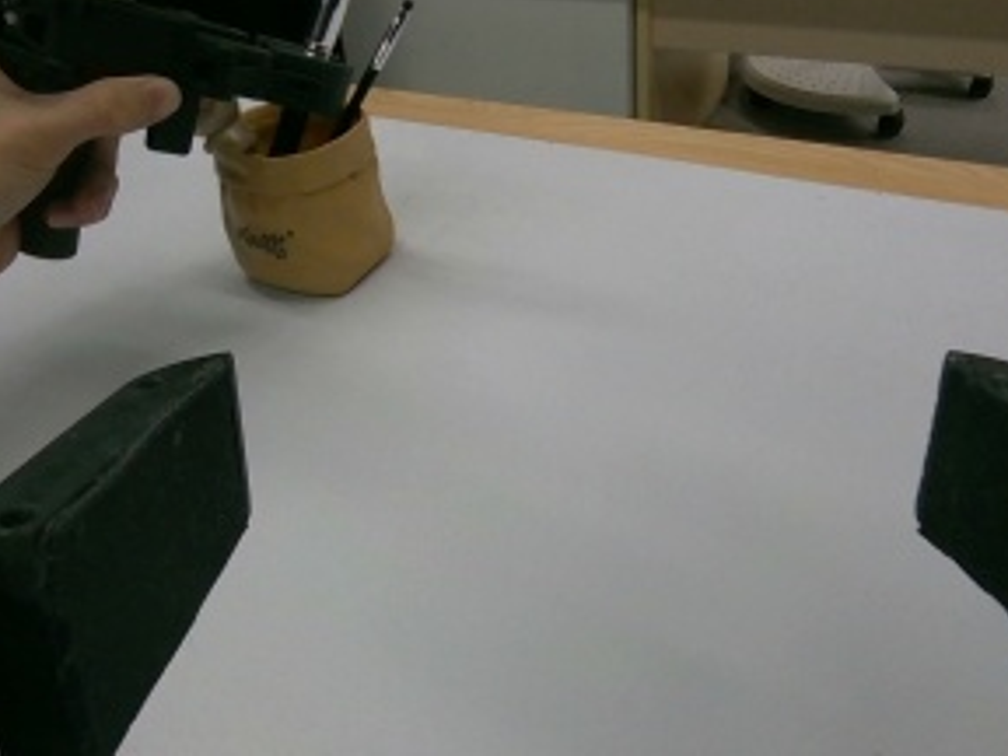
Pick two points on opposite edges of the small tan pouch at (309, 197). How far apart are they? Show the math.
Real span ≈ 7.6 cm
Edges: (225, 215), (379, 183)
Span in the image = √((379 − 225)² + (215 − 183)²) = 157 px
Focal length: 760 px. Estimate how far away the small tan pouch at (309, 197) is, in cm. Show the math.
Depth = focal length × real span ÷ span in the image = 760 × 7.6 ÷ 157 = 36.8 cm
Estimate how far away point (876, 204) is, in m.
0.401
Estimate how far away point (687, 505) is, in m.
0.259
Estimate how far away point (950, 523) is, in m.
0.093
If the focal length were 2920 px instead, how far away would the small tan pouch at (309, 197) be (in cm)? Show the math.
Depth = focal length × real span ÷ span in the image = 2920 × 7.6 ÷ 157 = 141.4 cm
